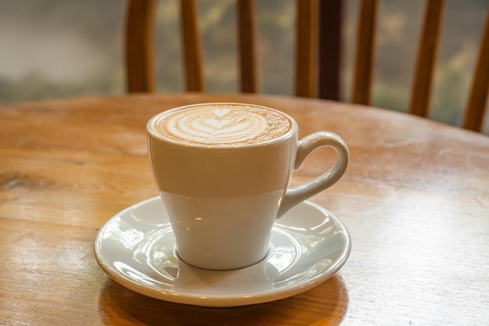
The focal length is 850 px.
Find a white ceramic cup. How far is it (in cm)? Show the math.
Position in the image: (233, 188)
Edge pixels: (165, 208), (347, 152)
Size in the image = √((347 − 165)² + (208 − 152)²) = 190 px
Real size ≈ 10.9 cm
Depth = focal length × real size / size in the image = 850 × 10.9 / 190 = 48.8 cm
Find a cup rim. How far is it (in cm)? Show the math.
Position in the image: (176, 142)
Edge pixels: (146, 127), (298, 128)
Size in the image = √((298 − 146)² + (128 − 127)²) = 152 px
Real size ≈ 8.9 cm
Depth = focal length × real size / size in the image = 850 × 8.9 / 152 = 49.8 cm
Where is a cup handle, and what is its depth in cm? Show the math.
Position in the image: (323, 178)
Edge pixels: (280, 217), (337, 135)
Size in the image = √((337 − 280)² + (217 − 135)²) = 100 px
Real size ≈ 6.2 cm
Depth = focal length × real size / size in the image = 850 × 6.2 / 100 = 52.7 cm
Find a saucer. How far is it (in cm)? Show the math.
Position in the image: (254, 284)
Edge pixels: (97, 258), (348, 256)
Size in the image = √((348 − 97)² + (258 − 256)²) = 251 px
Real size ≈ 14.7 cm
Depth = focal length × real size / size in the image = 850 × 14.7 / 251 = 49.8 cm
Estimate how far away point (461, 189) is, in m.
0.609
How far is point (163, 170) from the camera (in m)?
0.490
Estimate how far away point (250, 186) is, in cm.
48.0
